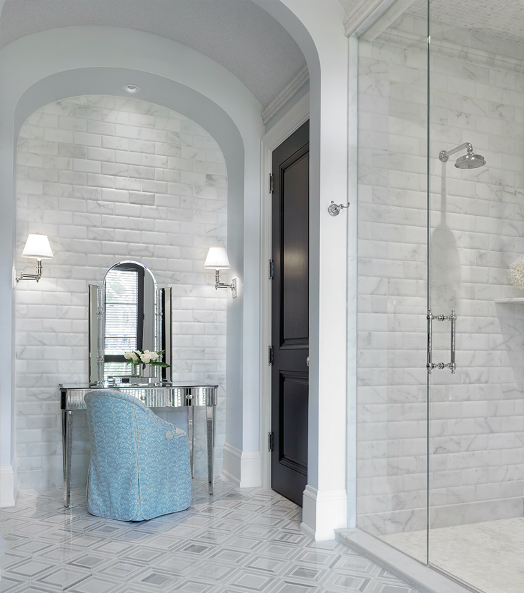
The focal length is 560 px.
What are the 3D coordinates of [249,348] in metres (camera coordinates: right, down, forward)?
(-0.09, 0.38, 4.12)

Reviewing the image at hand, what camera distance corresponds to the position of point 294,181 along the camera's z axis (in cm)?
378

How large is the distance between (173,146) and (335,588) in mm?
3389

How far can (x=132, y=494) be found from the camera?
10.5 ft

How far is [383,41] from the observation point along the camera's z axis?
2.93 metres

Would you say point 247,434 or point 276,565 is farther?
point 247,434

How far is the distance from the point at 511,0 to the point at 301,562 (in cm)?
266

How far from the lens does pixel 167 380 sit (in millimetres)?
4324

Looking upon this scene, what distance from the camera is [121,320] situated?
422 centimetres

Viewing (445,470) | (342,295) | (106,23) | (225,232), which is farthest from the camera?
(225,232)

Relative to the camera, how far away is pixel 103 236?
4250 mm

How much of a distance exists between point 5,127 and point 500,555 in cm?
367

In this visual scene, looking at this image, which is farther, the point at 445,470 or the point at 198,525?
the point at 198,525

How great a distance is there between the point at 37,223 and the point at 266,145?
5.78 ft

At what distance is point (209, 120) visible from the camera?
14.6 feet

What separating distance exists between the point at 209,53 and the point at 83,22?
2.88ft

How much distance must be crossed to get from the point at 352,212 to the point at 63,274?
221 cm

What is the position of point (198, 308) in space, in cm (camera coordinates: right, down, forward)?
(-51, 10, 448)

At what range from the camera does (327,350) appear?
3035mm

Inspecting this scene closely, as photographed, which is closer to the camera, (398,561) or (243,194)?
(398,561)

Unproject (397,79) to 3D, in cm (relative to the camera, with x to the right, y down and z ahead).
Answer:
(67, -107, 279)

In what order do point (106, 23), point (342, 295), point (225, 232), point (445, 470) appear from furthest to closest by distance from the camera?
point (225, 232), point (106, 23), point (342, 295), point (445, 470)

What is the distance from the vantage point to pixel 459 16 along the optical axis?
2.43m
